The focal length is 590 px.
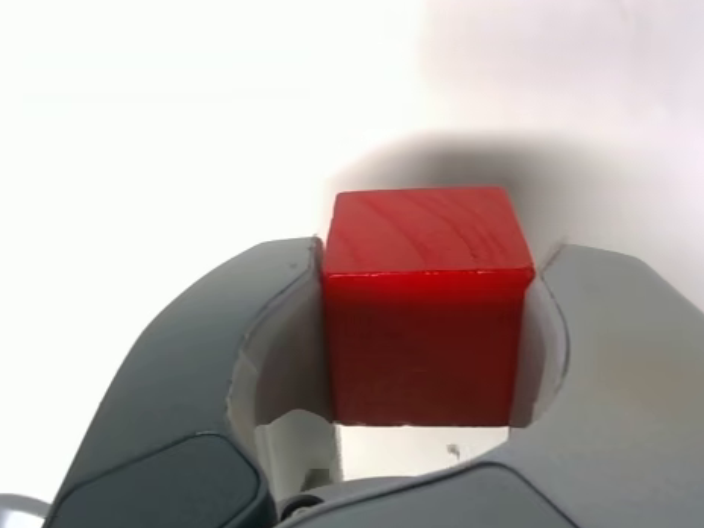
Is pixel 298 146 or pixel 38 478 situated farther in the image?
pixel 38 478

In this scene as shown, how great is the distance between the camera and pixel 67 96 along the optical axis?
228 millimetres

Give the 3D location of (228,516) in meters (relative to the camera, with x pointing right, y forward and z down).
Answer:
(-0.014, 0.063, 0.028)

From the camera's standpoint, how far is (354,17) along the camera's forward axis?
20.4 centimetres

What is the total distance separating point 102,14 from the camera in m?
0.213

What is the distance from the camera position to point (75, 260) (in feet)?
0.859

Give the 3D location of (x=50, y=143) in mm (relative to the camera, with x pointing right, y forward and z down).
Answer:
(-122, 237, -49)

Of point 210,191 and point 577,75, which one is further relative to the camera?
point 210,191

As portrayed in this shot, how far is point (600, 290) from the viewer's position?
90 mm

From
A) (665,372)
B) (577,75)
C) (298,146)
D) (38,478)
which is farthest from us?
(38,478)

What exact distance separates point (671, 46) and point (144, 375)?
0.633 ft

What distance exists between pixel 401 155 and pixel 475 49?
44mm

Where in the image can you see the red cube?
(424, 304)

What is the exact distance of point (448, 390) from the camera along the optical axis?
0.118m

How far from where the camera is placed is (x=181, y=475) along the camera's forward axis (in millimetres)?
68

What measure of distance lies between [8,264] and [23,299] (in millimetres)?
19

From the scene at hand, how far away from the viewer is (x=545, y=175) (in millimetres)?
220

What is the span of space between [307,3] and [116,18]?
70 mm
